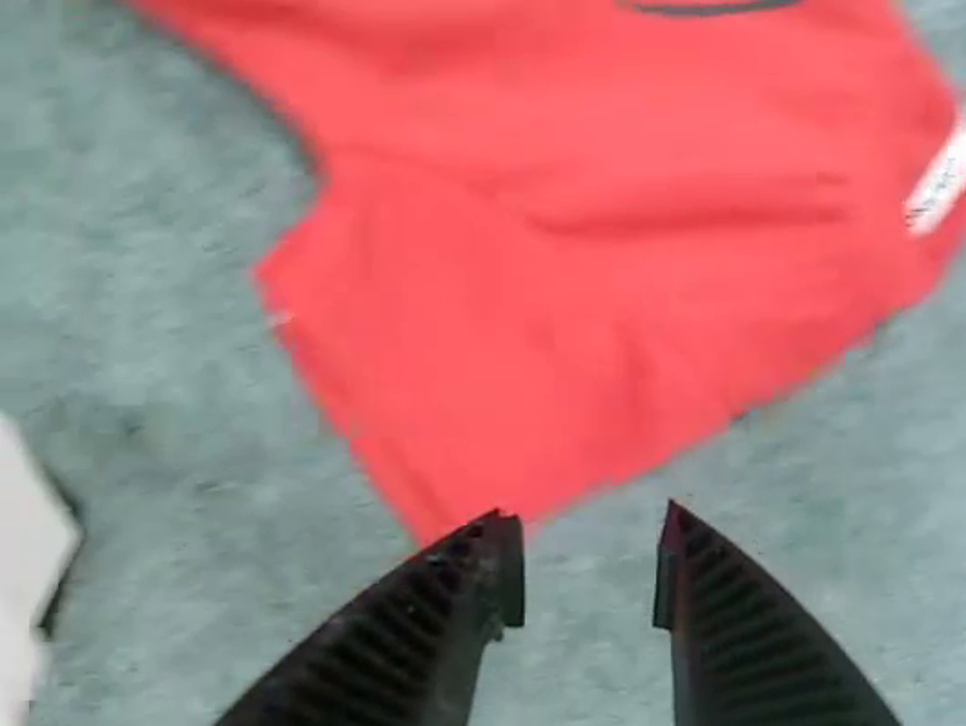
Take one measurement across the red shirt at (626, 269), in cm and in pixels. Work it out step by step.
Actual size ≈ 21.4 cm
Edges: (261, 269), (941, 269)
Size in pixels = 941 − 261 = 680 px
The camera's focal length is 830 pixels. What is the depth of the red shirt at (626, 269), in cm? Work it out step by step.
Distance from the camera = focal length × actual size ÷ size in pixels = 830 × 21.4 ÷ 680 = 26.1 cm
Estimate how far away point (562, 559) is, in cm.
27.8
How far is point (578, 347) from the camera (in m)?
0.252
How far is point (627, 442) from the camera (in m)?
0.268
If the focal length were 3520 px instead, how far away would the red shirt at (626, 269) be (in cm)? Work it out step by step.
Distance from the camera = focal length × actual size ÷ size in pixels = 3520 × 21.4 ÷ 680 = 110.8 cm
